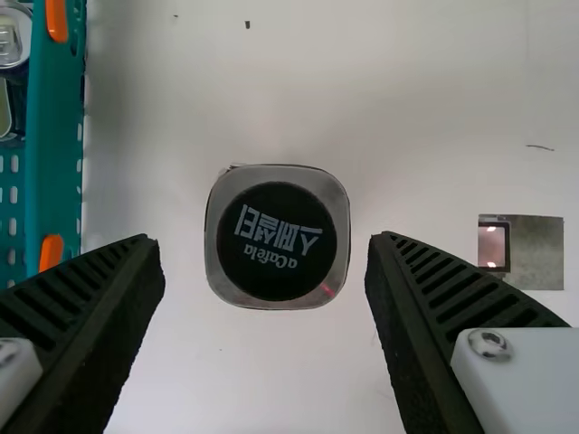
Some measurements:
Q: In this picture, how far from the camera is the surface at x=235, y=145? I need it in millimeters.
A: 281 mm
Q: From the surface at x=366, y=14, how far is the surface at x=167, y=325? I need it in millimeters.
A: 297 mm
Q: What distance is there between the surface at x=235, y=145 and the surface at x=452, y=337? I need it in millimeters.
A: 234 mm
Q: How much distance separates the camera from the surface at x=534, y=218? I need it in millimeters.
A: 286 mm
Q: Distance of the surface at x=167, y=325 from the lens? I need it in millimeters.
A: 273 mm
Q: From the camera's viewpoint, is the surface at x=452, y=337 closer in than the surface at x=67, y=45?
A: yep
